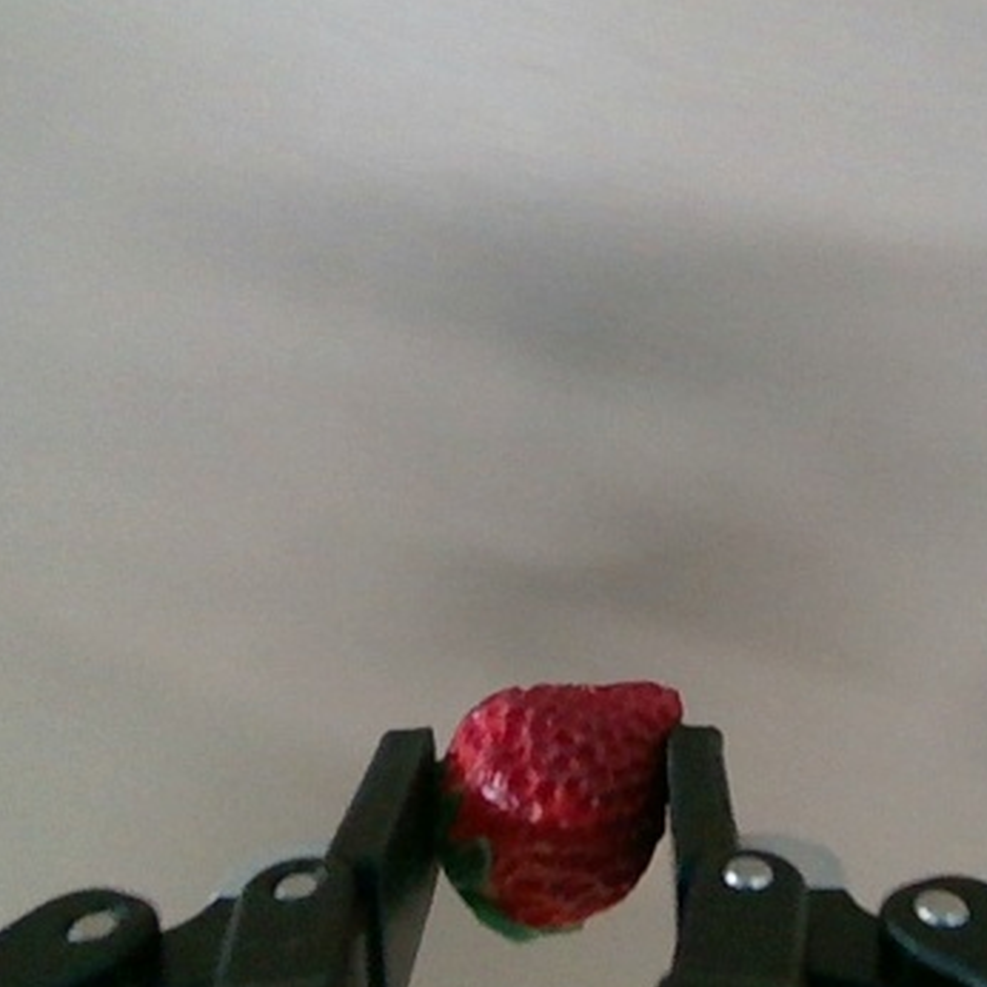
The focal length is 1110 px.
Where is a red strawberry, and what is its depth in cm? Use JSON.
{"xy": [554, 768], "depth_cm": 14.1}
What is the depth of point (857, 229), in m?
0.244
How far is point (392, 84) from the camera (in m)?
0.283
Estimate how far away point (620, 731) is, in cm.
14.7
